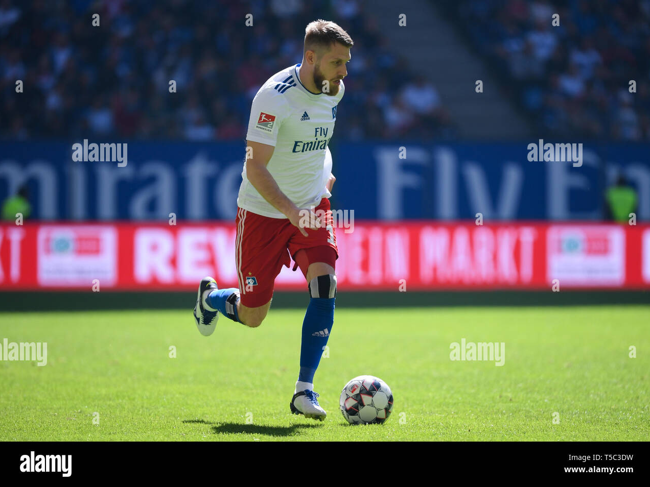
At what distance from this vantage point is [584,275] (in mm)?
14109

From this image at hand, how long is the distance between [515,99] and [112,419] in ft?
53.8

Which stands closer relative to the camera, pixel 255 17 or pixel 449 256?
pixel 449 256

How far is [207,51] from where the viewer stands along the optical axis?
18.9 metres

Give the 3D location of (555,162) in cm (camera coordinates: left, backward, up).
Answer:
(-472, -1721, 166)

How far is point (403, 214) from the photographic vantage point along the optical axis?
678 inches

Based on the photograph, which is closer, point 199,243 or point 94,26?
point 199,243

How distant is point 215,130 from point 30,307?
6.37 meters

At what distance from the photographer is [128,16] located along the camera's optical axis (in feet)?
63.4

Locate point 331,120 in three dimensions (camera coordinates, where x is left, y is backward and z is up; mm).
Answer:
(-44, -5805, 852)

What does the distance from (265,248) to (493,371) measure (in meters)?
2.81

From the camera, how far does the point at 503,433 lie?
16.4ft

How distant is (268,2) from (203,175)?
536 centimetres

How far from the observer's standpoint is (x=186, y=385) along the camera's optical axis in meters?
6.71

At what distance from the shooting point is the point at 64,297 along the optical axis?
14.6 m

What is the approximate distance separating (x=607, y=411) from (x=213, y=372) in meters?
3.32

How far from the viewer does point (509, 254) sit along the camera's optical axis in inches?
553

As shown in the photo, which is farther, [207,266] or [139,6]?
[139,6]

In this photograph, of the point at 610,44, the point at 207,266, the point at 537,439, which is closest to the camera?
the point at 537,439

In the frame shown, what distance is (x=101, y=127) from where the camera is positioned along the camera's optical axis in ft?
58.4

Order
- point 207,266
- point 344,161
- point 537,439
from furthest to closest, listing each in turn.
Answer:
point 344,161
point 207,266
point 537,439

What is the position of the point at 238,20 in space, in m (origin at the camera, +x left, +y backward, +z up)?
(2.00, -19.46, 5.17)

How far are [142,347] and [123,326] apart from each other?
6.15 feet
